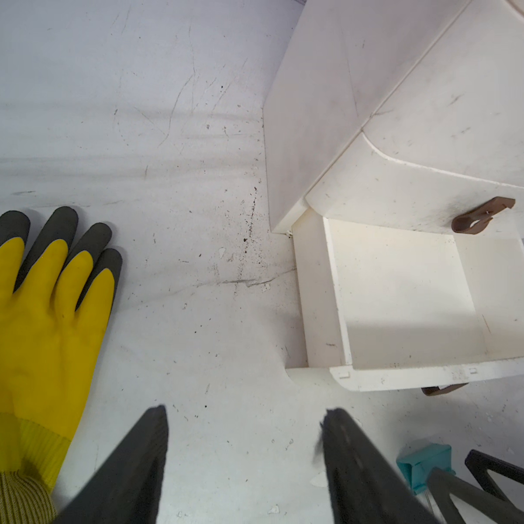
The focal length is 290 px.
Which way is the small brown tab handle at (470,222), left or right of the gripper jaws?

right

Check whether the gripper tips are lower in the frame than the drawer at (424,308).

yes

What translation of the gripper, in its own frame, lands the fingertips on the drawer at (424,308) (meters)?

right: 0.202, down: 0.116, forward: 0.219

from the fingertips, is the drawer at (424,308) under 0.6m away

yes

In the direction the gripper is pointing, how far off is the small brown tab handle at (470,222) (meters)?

0.164

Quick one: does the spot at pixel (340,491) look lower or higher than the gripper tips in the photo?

lower

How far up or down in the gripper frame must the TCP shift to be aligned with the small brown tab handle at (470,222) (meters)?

up: 0.004

